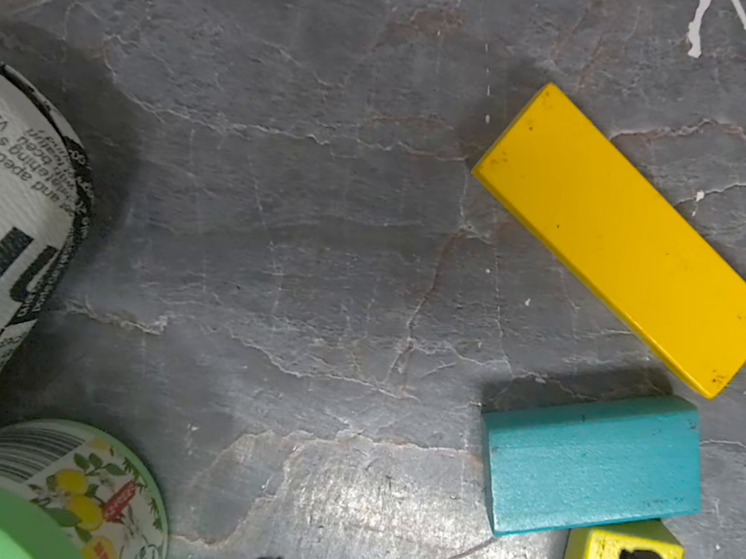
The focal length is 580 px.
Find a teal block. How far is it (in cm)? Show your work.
Pixel: (589, 465)
Endpoints: (489, 474), (699, 453)
Apparent size = √((699 - 489)² + (474 - 453)²) = 211 px
True size ≈ 6.0 cm
Depth = focal length × true size / apparent size = 580 × 6.0 / 211 = 16.5 cm
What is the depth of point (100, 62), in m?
0.157
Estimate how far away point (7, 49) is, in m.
0.154
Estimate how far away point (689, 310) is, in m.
0.162
